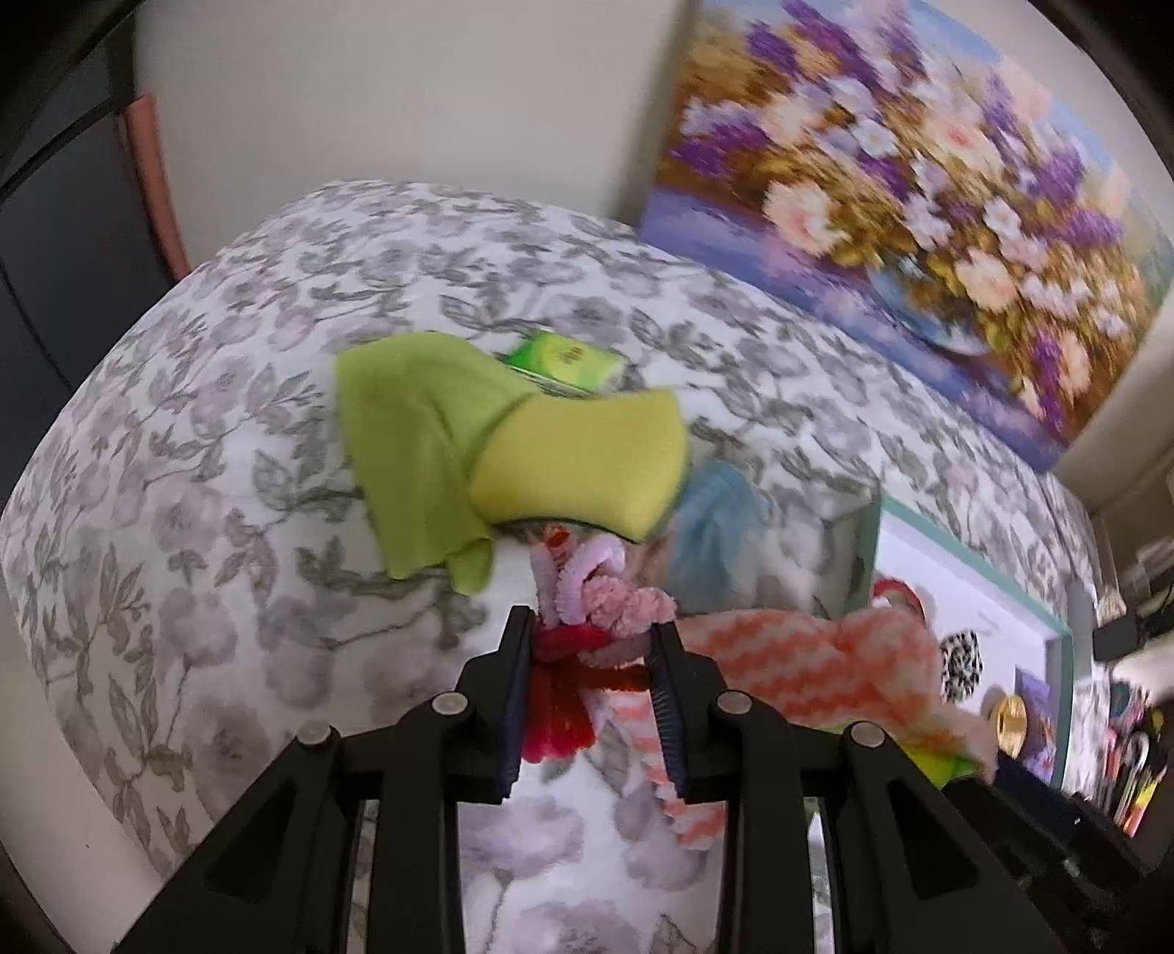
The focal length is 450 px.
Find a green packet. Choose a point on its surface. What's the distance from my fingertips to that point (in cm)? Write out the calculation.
Where the fingertips would meet: pixel (584, 621), depth ≈ 13.1 cm
Green packet: pixel (564, 365), depth ≈ 26.9 cm
Forward = object depth - fingertip depth = 26.9 - 13.1 = 13.8 cm
Right of the fingertips ≈ -1.3 cm
Down from the fingertips ≈ -12.0 cm
Total distance = sqrt(forward^2 + right^2 + down^2) = sqrt(13.8^2 + (-1.3)^2 + (-12.0)^2) = 18.3 cm
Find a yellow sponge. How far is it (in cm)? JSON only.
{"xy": [605, 461], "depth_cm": 19.4}
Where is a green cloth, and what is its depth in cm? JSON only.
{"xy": [422, 398], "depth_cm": 26.3}
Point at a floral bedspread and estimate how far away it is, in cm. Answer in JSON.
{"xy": [202, 594], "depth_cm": 19.2}
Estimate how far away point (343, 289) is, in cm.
33.4
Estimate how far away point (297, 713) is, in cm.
17.5
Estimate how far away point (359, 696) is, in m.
0.186
